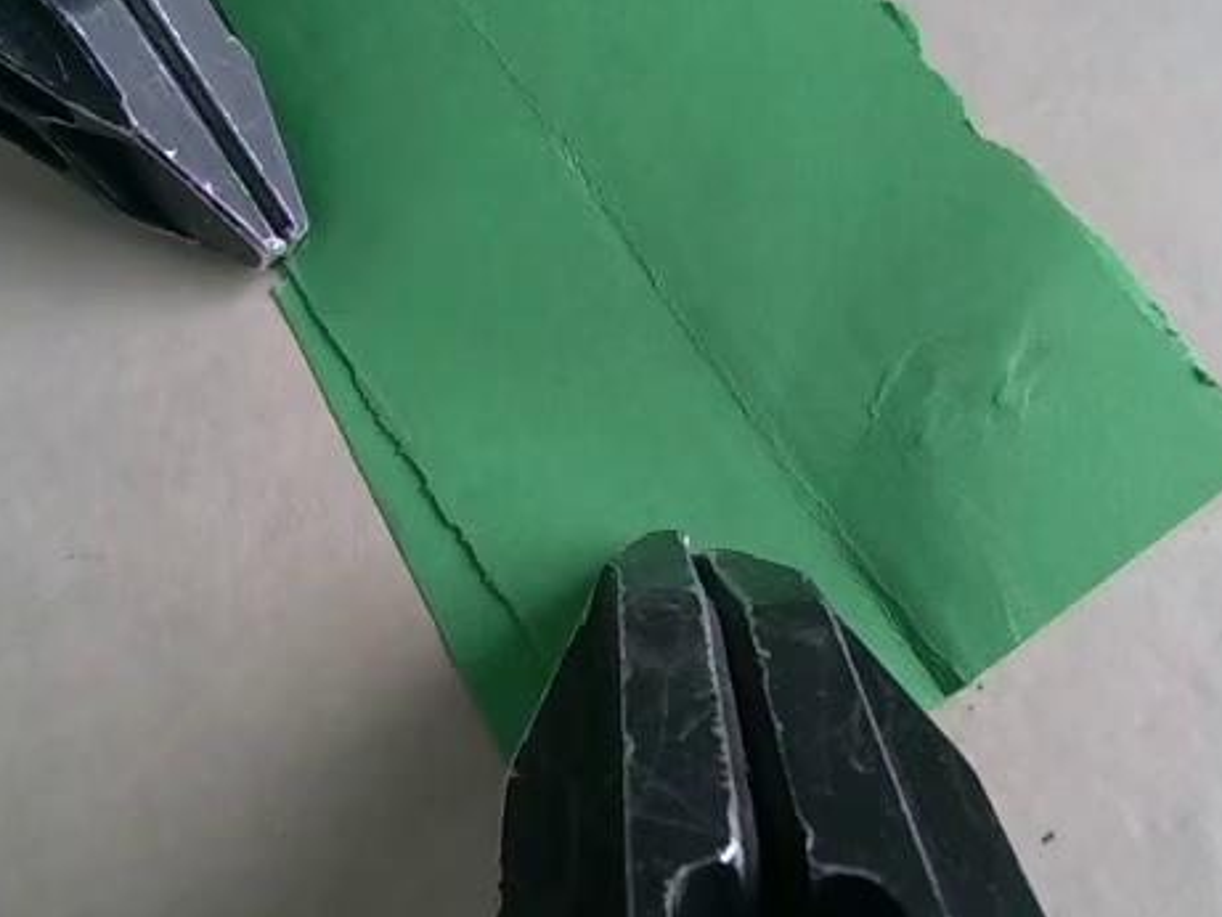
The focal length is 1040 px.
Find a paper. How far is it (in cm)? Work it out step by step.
Location: (669, 255)
Opposite edges: (340, 418), (963, 111)
Apparent size = sqrt((963 - 340)^2 + (418 - 111)^2) = 695 px
Physical size ≈ 8.2 cm
Distance from the camera = focal length * physical size / apparent size = 1040 * 8.2 / 695 = 12.3 cm
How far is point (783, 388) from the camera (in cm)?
11.1
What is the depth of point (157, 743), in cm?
9.5
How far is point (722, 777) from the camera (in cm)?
6.2
